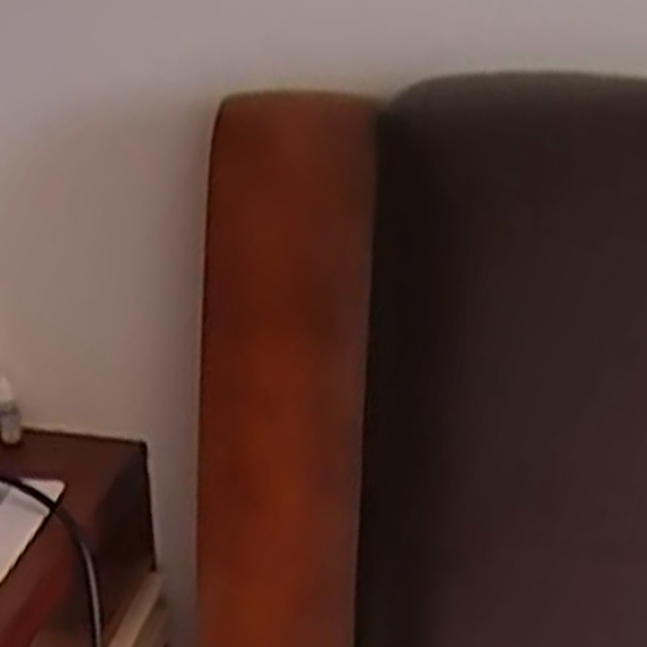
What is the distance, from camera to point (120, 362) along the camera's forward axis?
897 millimetres

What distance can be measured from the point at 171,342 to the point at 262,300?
138 mm

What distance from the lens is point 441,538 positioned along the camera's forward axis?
75.9 centimetres

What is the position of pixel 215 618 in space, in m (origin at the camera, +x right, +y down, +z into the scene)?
(-0.076, 0.208, 0.811)

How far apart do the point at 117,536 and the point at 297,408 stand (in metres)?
0.30

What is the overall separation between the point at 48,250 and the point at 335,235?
267 mm

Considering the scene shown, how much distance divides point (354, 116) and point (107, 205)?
8.67 inches

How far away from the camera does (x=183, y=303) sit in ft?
2.77

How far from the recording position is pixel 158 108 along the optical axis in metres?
0.81

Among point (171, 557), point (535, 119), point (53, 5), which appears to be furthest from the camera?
point (171, 557)

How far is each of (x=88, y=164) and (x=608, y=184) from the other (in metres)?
0.37

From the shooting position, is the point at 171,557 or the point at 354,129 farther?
the point at 171,557

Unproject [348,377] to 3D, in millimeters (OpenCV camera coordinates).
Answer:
(16, 35, 751)

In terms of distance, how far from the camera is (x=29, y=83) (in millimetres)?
874

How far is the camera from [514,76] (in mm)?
749

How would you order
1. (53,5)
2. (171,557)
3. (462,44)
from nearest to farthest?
(462,44), (53,5), (171,557)

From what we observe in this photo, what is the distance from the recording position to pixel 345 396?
75.5 cm

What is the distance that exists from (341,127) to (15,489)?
359mm

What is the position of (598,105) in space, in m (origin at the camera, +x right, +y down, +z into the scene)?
(0.170, -0.134, 0.735)

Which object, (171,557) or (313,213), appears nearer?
(313,213)

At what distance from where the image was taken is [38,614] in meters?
0.79

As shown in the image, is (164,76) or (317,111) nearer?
(317,111)

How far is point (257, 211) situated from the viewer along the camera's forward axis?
75.1cm
